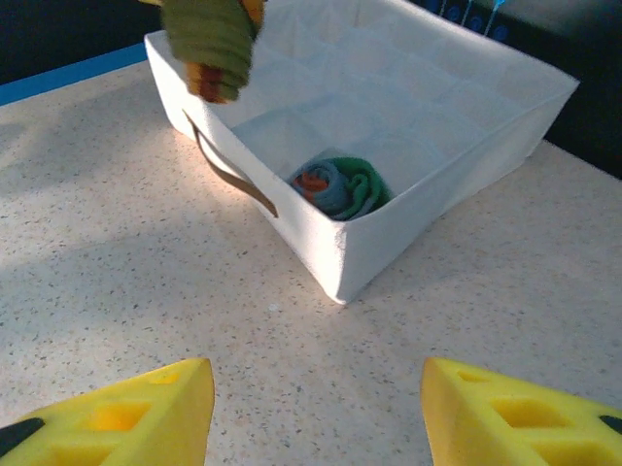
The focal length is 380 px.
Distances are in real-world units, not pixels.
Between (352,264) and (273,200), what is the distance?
8.3 cm

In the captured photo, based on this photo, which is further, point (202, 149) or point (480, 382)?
point (202, 149)

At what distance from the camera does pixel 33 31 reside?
1.752ft

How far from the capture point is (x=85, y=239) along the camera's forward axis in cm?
36.4

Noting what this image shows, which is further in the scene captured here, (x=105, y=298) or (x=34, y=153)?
(x=34, y=153)

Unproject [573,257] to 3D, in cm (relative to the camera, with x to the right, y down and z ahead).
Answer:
(26.1, 2.1, 37.6)

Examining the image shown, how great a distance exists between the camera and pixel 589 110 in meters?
0.462

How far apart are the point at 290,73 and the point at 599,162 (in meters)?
0.406

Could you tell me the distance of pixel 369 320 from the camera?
0.324 metres

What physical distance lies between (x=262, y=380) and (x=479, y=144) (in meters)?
0.256

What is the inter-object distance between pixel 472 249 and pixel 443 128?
122 mm

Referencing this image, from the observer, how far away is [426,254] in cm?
37.0

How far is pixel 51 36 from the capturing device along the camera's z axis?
21.67 inches

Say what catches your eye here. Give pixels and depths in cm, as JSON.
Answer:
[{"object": "brown strap", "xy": [241, 184], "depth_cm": 35.1}, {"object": "grey-blue sock", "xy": [340, 187], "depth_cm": 28.2}, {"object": "white tray", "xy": [389, 244], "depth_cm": 30.7}]

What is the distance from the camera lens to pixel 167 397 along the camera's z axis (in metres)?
0.071

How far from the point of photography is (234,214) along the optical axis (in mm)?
393

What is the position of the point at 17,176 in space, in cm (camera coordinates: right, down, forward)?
(-32.4, -6.7, 41.3)

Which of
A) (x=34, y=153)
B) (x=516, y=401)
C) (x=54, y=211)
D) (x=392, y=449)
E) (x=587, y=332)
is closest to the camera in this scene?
(x=516, y=401)
